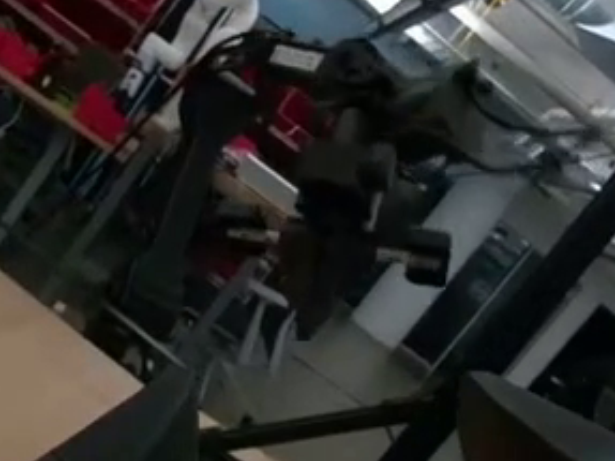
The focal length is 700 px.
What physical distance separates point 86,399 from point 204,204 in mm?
364

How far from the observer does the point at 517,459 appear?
8.6 cm

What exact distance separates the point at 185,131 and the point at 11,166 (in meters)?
3.02

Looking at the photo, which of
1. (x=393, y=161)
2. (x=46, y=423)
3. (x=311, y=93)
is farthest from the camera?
(x=311, y=93)

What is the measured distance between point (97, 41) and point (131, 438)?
388.9 cm

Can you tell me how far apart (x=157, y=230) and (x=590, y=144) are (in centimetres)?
426.0

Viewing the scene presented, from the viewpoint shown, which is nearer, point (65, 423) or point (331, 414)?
point (65, 423)

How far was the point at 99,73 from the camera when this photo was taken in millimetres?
3019

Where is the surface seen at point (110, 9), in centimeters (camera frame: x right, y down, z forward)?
(-103.0, -114.3, 366.5)

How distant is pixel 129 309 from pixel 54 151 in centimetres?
267.4

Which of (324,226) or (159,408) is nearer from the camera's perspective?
(159,408)

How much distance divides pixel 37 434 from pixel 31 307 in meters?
0.16

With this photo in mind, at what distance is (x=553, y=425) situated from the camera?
0.08 m

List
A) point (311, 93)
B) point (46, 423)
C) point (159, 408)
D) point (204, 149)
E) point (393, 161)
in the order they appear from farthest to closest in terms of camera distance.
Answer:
point (204, 149) > point (311, 93) > point (393, 161) > point (46, 423) > point (159, 408)

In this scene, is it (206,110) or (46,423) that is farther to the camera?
(206,110)

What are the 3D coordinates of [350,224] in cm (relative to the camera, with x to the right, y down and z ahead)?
(3.1, -0.4, 51.5)

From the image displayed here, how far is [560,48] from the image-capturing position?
426.7cm

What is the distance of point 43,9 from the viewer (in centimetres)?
357.0

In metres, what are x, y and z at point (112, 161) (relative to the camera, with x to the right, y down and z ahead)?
(-0.837, -0.290, 2.969)

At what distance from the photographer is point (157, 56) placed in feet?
8.71

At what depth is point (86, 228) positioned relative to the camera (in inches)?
124.28

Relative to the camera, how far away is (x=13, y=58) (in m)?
2.85

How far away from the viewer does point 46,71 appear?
300.4cm
